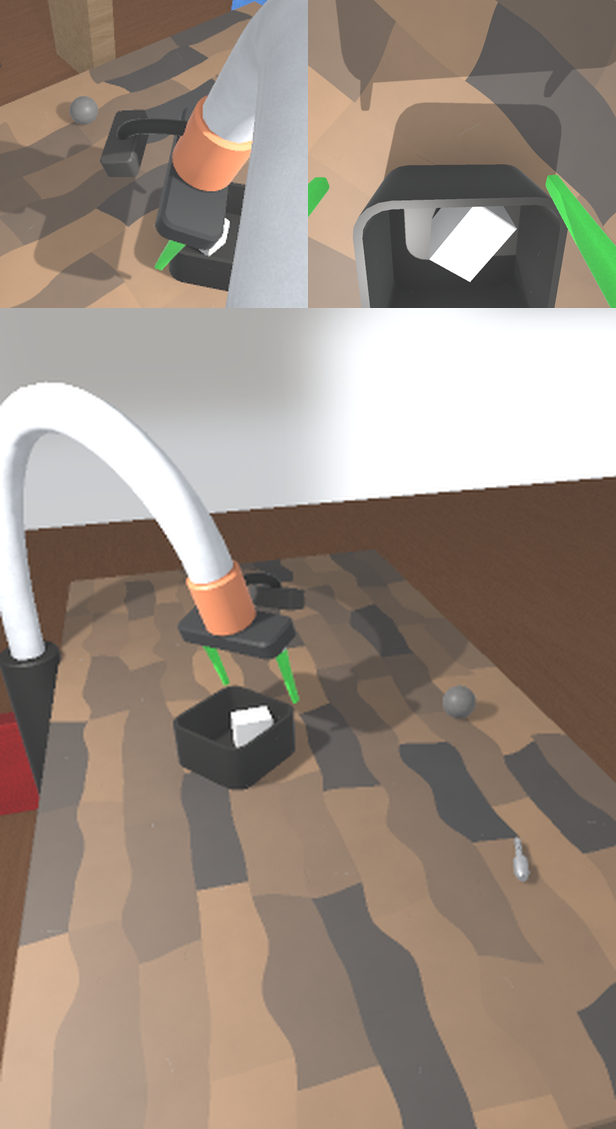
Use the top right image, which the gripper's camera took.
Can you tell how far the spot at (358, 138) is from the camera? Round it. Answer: ~15 centimetres
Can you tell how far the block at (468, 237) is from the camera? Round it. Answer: ~12 centimetres
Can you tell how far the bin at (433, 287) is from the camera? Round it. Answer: ~18 centimetres
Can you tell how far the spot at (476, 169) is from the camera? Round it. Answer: ~15 centimetres
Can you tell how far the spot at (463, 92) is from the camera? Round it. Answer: ~15 centimetres
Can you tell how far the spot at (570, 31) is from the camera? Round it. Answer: ~14 centimetres
